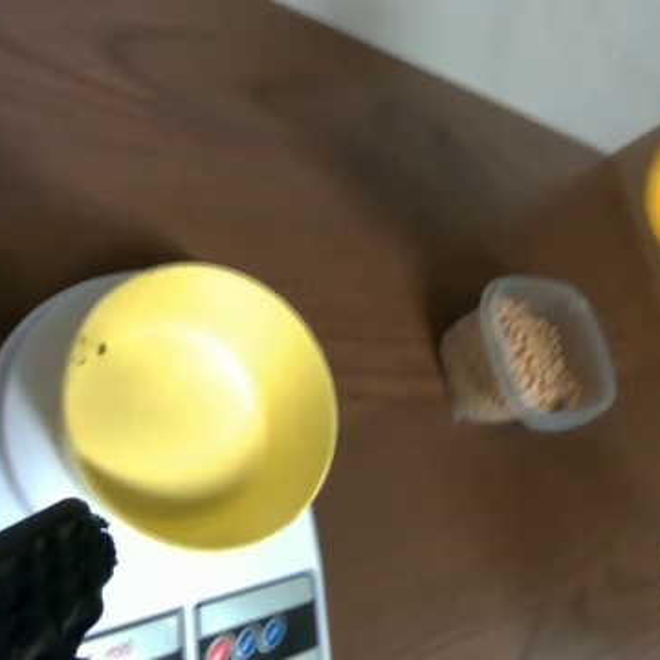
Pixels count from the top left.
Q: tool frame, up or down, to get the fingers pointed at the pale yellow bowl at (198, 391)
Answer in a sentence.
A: In the gripper's own frame, the vertical direction toward the pale yellow bowl at (198, 391) is down.
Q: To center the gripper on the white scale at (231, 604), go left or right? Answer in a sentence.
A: Horizontally, the white scale is offset from the gripper to the left.
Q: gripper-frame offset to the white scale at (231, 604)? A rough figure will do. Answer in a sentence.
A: Measured from the fingertips in the gripper's frame, the white scale at (231, 604) lies 8cm to the left, 17cm down and 13cm forward.
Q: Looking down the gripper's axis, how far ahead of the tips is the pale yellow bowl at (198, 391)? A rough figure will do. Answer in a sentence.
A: The along-axis distance from the fingertips to the pale yellow bowl at (198, 391) works out to 17cm.
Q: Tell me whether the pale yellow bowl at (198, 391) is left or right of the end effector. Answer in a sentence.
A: The lateral correction needed for the pale yellow bowl at (198, 391) is to the left.
